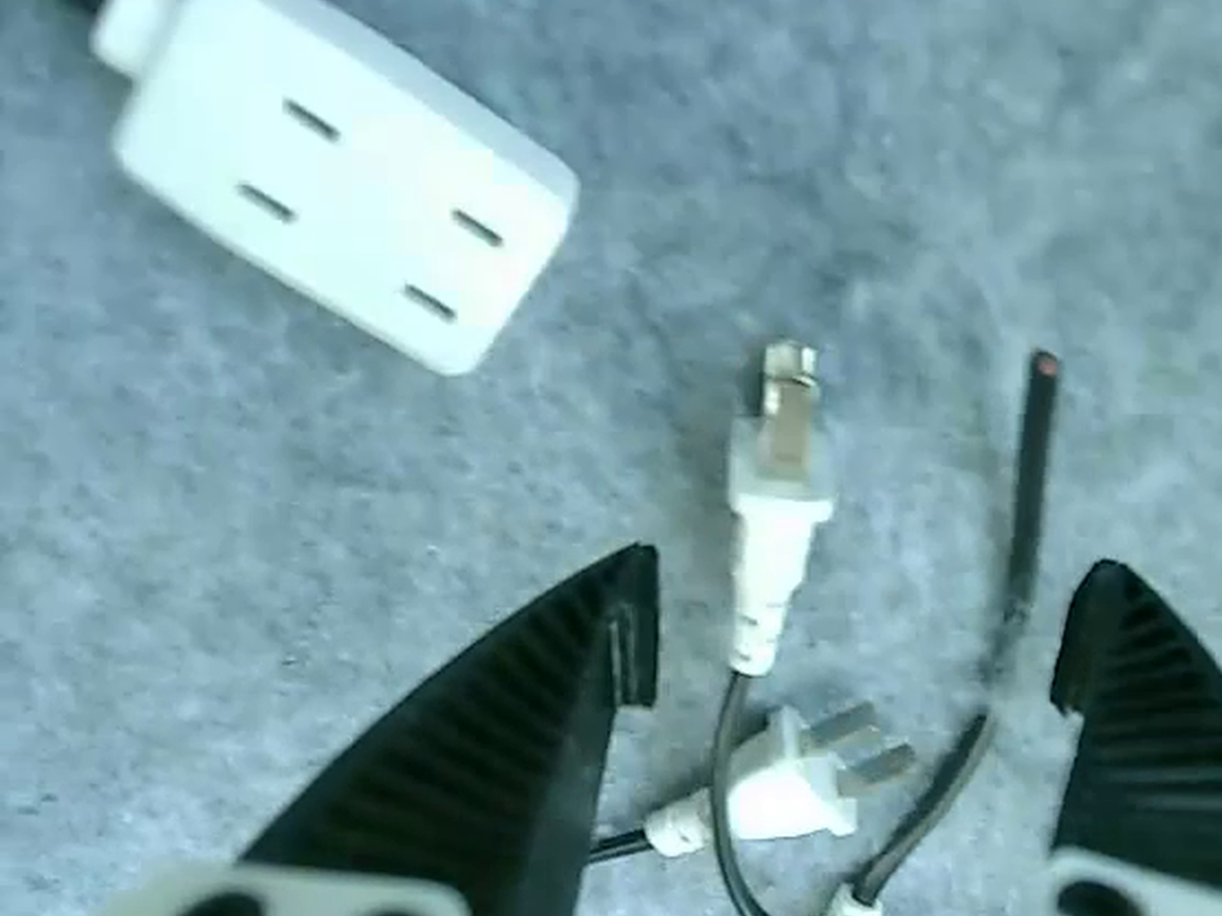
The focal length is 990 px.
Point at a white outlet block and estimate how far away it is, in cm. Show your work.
Location: (333, 166)
Edges: (246, 258), (384, 40)
Apparent size = √((384 - 246)² + (258 - 40)²) = 258 px
True size ≈ 3.3 cm
Depth = focal length · true size / apparent size = 990 · 3.3 / 258 = 12.7 cm
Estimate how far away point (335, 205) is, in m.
0.122
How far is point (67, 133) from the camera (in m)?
0.140
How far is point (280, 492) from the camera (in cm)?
16.7
